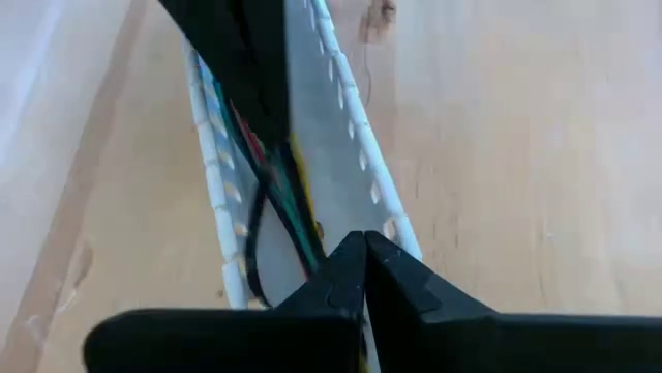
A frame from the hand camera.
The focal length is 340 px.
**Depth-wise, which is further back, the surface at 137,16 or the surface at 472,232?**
The surface at 137,16 sits farther back.

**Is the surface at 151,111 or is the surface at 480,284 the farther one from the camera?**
The surface at 151,111 is further away.

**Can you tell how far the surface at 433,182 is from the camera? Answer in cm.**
It's about 14.8 cm away.

